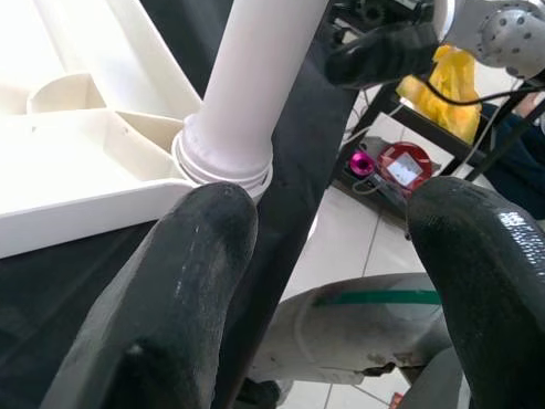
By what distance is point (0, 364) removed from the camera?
0.619 feet

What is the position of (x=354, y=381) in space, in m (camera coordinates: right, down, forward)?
(0.084, 0.182, 0.467)

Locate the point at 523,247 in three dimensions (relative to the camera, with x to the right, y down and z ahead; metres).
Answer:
(0.037, 0.006, 0.065)

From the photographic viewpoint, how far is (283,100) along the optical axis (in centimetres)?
24.3

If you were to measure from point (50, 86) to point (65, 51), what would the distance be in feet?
0.186

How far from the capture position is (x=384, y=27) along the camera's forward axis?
10.17 inches

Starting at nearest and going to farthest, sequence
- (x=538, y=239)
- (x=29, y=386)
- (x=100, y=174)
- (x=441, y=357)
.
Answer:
1. (x=538, y=239)
2. (x=29, y=386)
3. (x=100, y=174)
4. (x=441, y=357)

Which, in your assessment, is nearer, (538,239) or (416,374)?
(538,239)

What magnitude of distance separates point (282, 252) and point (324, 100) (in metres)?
0.152

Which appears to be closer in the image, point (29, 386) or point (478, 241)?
point (478, 241)

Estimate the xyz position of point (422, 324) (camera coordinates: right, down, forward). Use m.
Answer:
(0.129, 0.102, 0.384)

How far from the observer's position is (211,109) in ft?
0.791

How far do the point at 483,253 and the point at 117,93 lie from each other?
0.278 m

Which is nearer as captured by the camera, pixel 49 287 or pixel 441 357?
pixel 49 287

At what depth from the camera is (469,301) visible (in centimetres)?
7.5

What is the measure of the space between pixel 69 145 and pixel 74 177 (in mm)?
20

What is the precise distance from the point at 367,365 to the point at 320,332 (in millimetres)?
57

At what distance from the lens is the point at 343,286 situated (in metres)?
0.463

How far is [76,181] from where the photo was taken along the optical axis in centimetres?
24.5

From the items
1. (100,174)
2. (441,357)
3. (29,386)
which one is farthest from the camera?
(441,357)

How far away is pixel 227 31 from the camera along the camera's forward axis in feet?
0.722

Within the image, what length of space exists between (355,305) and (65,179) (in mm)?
289

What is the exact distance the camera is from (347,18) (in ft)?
0.914
